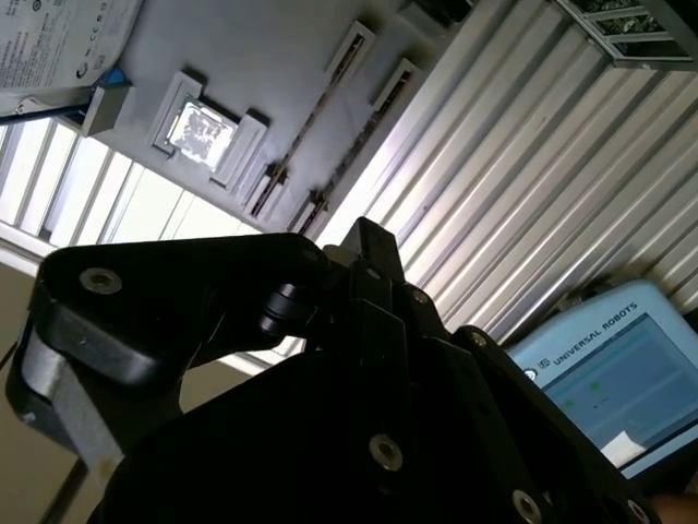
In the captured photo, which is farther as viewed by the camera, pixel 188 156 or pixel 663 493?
pixel 663 493

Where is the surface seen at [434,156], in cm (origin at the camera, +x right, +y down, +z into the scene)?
(6.4, -7.7, 31.9)

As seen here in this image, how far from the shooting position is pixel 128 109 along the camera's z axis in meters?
0.286

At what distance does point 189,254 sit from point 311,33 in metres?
0.232

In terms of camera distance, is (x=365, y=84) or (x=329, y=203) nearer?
(x=365, y=84)

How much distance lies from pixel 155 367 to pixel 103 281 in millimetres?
19

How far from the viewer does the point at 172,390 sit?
7.4 cm

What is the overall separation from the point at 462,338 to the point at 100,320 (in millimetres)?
85

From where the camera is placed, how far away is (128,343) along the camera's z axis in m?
0.067

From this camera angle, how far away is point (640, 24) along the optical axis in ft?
0.794

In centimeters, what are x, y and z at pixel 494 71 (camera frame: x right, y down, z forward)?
(10.1, -13.0, 29.4)

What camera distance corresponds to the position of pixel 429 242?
350 mm

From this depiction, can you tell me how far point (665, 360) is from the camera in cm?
37.4

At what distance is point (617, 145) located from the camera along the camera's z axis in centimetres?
32.2

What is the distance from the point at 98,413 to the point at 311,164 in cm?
26.2

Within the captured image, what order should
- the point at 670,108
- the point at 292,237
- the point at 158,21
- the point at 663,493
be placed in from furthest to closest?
the point at 663,493, the point at 670,108, the point at 158,21, the point at 292,237

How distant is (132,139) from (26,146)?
0.258 ft

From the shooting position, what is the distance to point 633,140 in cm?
32.1

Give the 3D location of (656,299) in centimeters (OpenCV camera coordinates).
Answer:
(24.8, 3.1, 34.4)

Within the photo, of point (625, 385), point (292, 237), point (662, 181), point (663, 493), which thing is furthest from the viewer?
point (663, 493)

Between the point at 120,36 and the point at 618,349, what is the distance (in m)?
0.437

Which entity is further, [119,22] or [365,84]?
[365,84]

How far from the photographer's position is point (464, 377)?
0.286 feet
